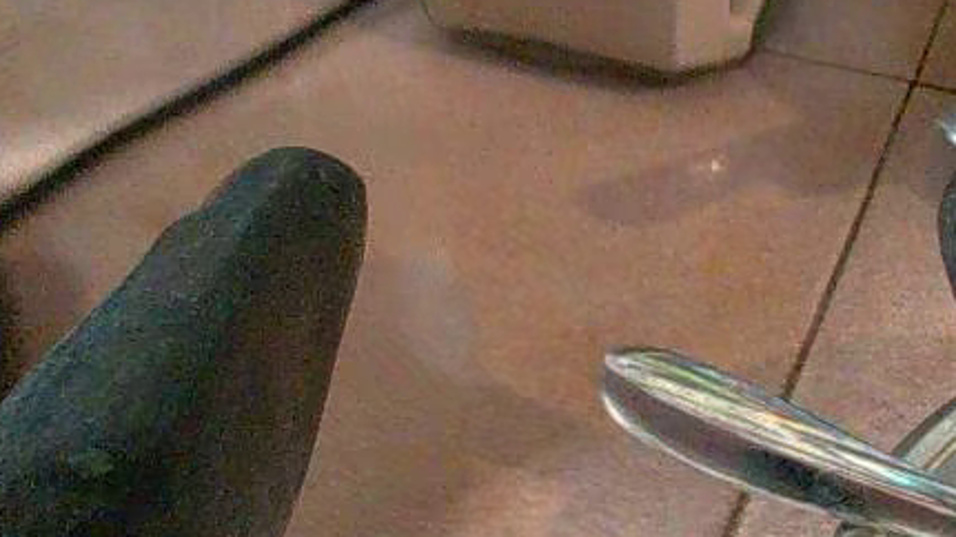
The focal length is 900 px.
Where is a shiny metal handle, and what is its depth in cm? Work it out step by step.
Location: (810, 449)
Edges: (816, 510), (850, 435)
Apparent span = √((850 − 816)² + (510 − 435)²) = 82 px
True span ≈ 1.1 cm
Distance from the camera = focal length × true span ÷ apparent span = 900 × 1.1 ÷ 82 = 12.1 cm
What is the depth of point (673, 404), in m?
0.128
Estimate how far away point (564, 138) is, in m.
0.253
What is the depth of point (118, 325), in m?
0.067
